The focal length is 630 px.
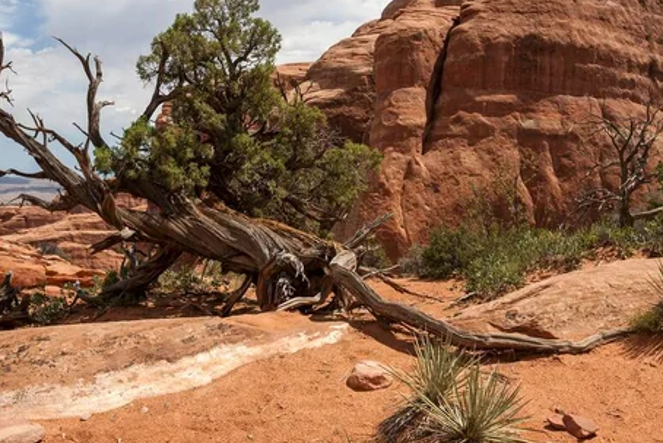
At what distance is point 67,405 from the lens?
6440 millimetres

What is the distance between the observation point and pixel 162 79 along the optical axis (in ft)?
38.9

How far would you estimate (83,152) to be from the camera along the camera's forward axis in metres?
10.7

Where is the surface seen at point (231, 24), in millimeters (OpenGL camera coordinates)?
(-1906, 3761, -11925)

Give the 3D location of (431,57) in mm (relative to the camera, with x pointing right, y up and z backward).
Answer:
(4008, 6553, -24938)

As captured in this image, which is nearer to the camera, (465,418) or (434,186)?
(465,418)

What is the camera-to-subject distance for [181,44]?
11.7 m

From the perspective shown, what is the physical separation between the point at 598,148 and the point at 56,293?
19.9m

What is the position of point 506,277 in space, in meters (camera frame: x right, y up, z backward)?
(3.17, -1.01, -11.41)

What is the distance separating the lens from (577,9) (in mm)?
25505

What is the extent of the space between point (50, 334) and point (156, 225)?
3722 mm

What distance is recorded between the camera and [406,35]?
2491cm

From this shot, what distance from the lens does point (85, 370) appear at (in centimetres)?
695

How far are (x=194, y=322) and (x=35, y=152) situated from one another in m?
5.20

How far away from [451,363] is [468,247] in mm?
11095

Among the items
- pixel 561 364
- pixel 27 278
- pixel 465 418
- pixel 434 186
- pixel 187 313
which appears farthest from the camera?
pixel 434 186

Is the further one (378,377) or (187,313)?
(187,313)

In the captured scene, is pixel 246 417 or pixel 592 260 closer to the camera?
pixel 246 417

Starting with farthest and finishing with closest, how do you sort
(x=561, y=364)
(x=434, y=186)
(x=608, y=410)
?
(x=434, y=186), (x=561, y=364), (x=608, y=410)

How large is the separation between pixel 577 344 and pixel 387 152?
16995 millimetres

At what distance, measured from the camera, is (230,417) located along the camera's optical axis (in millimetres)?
6176

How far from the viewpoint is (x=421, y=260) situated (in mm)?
18265

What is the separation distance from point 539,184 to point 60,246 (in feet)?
81.6
